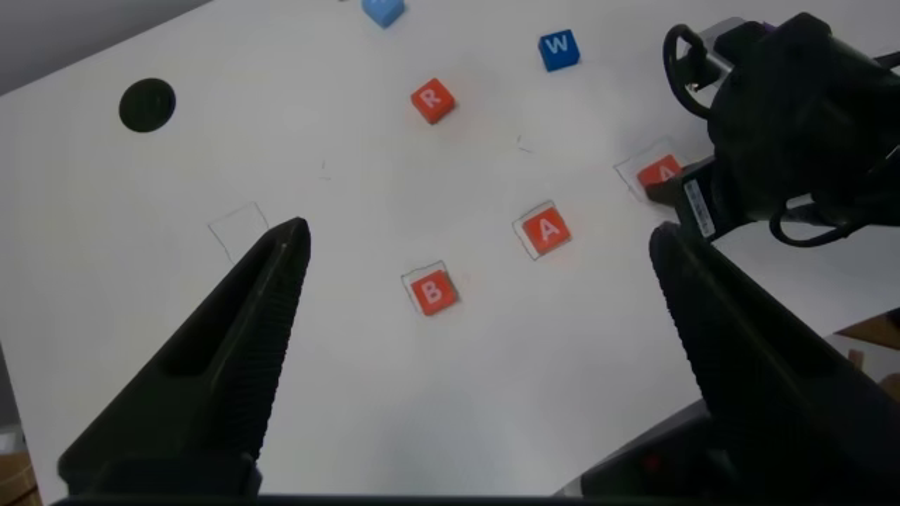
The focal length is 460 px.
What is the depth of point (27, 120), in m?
0.46
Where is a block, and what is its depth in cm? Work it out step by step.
Position in the image: (557, 47)
Edges: (541, 55), (576, 45)
Size in pixels = sqrt((576 - 541)**2 + (55 - 45)**2) = 36 px
Actual size ~ 3.4 cm
Distance = focal length * actual size / size in pixels = 460 * 3.4 / 36 = 43.4 cm
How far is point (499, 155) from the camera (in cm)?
42.1
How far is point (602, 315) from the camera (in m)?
0.39
